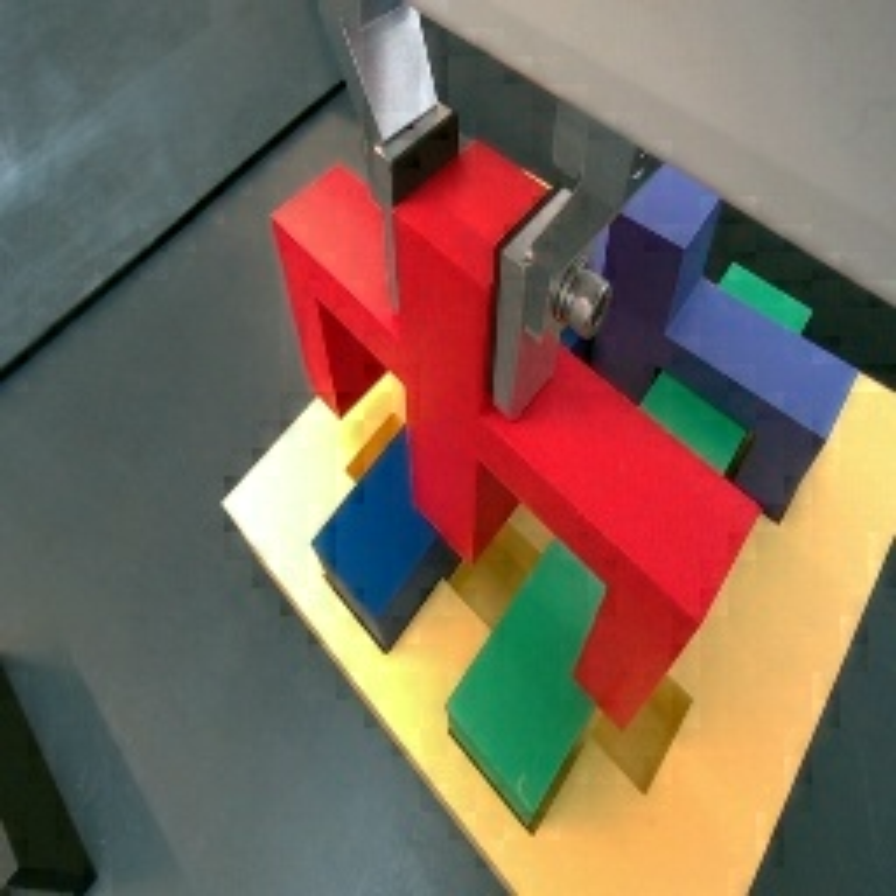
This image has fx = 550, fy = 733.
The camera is twenty-seven centimetres above the work surface.
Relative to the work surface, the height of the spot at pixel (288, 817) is zero centimetres.
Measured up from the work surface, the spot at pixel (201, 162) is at two centimetres.
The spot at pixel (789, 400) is ten centimetres above the work surface.
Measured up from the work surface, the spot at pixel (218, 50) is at five centimetres.
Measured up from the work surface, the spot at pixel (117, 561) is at zero centimetres.
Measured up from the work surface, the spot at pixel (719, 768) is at five centimetres.
